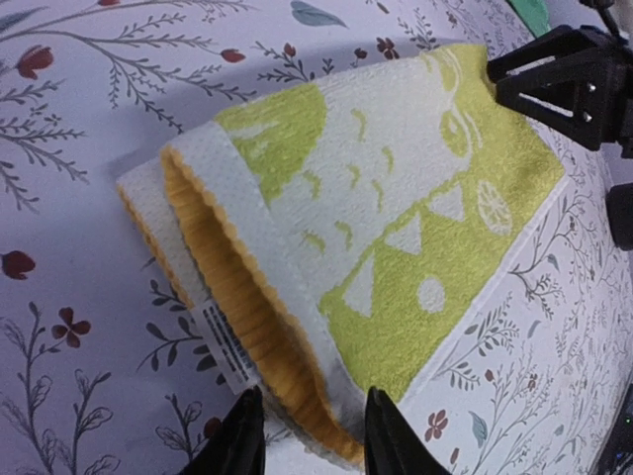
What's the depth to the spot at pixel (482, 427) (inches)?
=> 6.1 in
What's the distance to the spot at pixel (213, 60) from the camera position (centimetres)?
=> 11.8 cm
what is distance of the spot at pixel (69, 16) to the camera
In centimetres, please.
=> 9.1 cm
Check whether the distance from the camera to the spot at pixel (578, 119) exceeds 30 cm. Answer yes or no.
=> no
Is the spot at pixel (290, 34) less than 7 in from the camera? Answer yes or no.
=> yes
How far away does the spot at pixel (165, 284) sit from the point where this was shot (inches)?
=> 3.9 in
